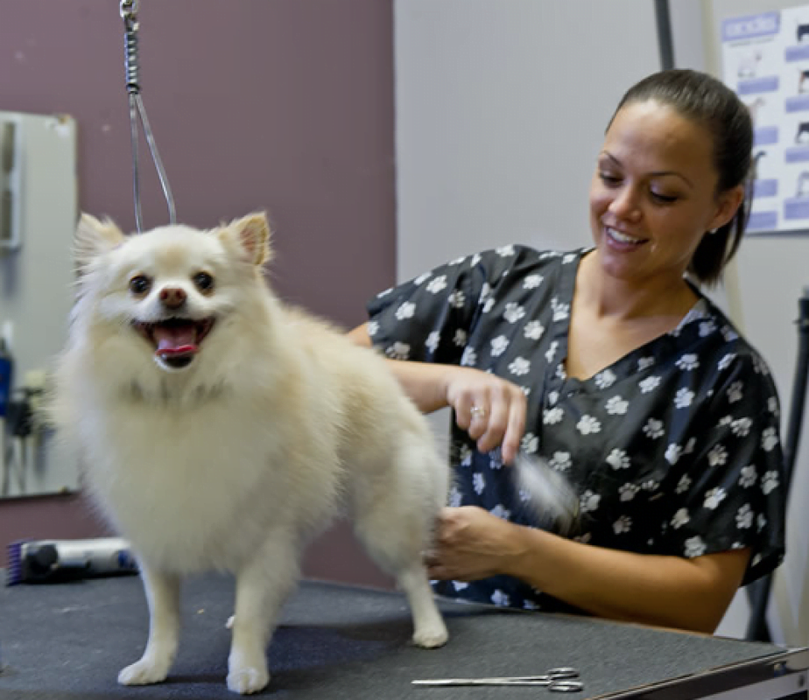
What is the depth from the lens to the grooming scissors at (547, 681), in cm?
98.0
